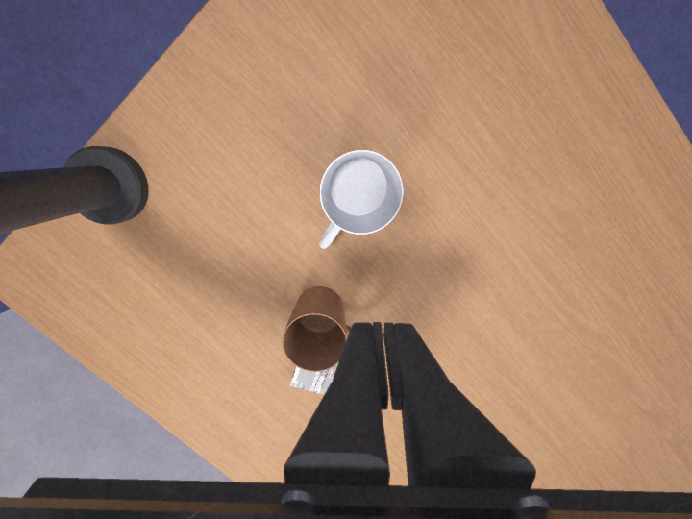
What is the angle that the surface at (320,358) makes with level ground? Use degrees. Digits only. 88
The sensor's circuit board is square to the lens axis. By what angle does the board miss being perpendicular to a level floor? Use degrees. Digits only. 74
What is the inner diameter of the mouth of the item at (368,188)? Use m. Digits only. 0.08
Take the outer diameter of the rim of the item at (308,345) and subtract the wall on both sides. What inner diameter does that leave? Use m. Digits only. 0.07
